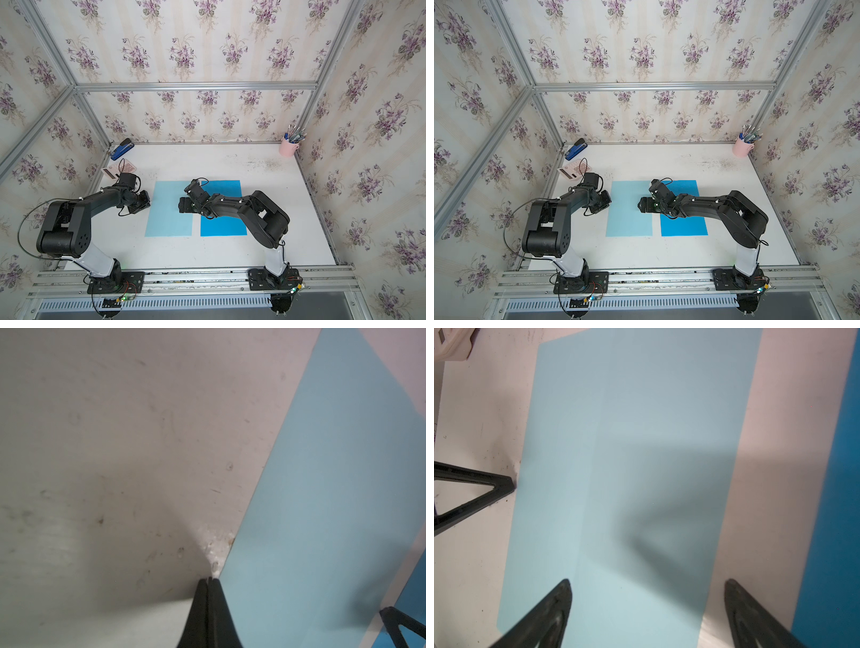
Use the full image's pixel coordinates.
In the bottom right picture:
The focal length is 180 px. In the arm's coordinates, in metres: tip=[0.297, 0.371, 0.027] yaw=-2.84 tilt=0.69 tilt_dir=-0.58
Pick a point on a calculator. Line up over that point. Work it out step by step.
Calculator: pixel (439, 341)
Going straight down, the gripper lands at: (664, 571)
Gap right in the picture: about -0.340 m
Gap up in the picture: about 0.256 m
Picture right, in the arm's axes = (cos(yaw), sin(yaw)) = (cos(-2.84), sin(-2.84)) = (-0.955, -0.297)
Picture up, in the arm's axes = (-sin(yaw), cos(yaw)) = (0.297, -0.955)
Move = gap right * picture right + gap up * picture up = -0.340 * (-0.955, -0.297) + 0.256 * (0.297, -0.955) = (0.401, -0.144) m
New position = tip + move = (0.297, 0.371) + (0.401, -0.144) = (0.698, 0.227) m
Length of the move = sqrt(0.401^2 + (-0.144)^2) = 0.426 m
Lined up before the move (within 0.02 m)? 0.426 >= 0.02, so no
